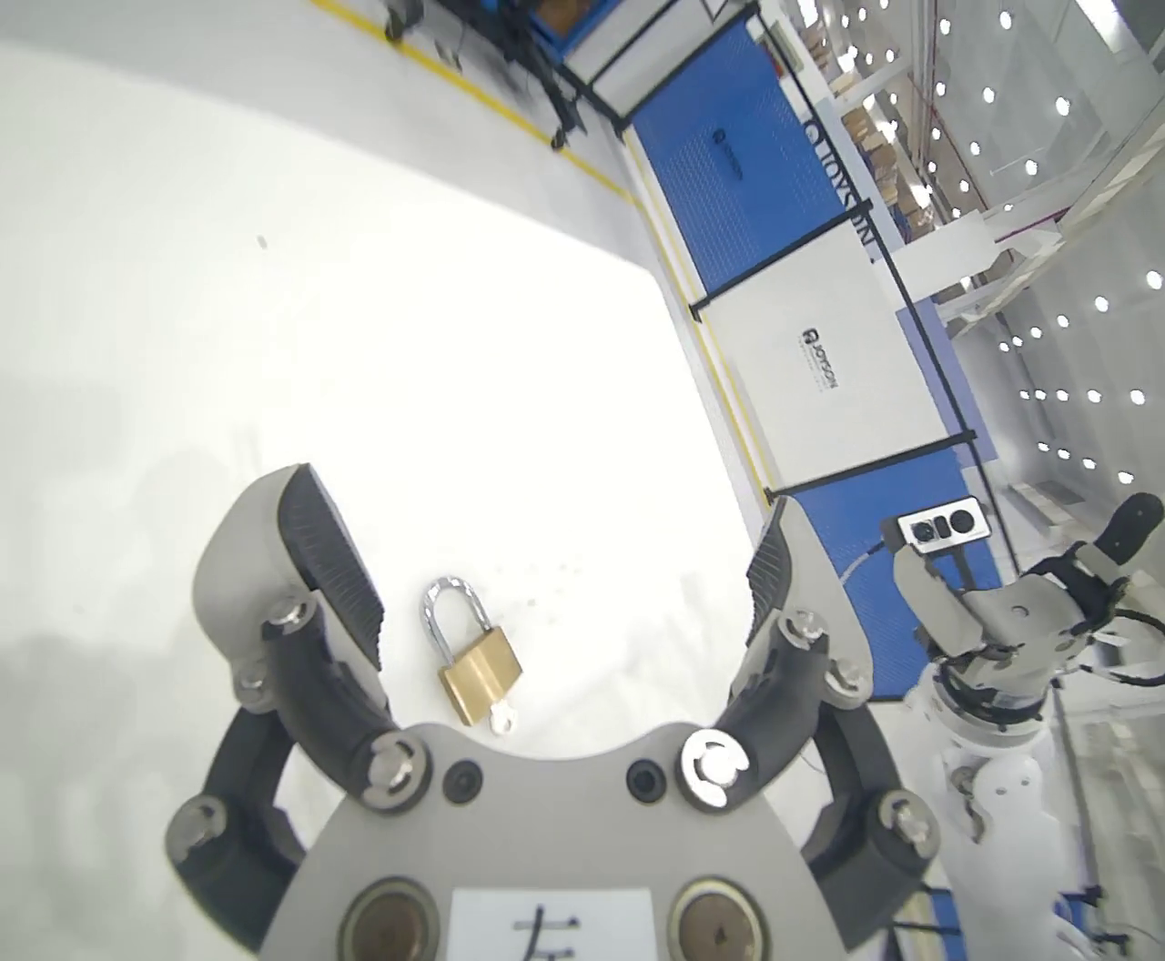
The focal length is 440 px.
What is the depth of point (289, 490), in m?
0.090
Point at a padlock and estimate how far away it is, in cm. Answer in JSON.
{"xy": [475, 679], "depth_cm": 23.4}
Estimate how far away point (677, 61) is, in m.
2.339
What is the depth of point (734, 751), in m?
0.063
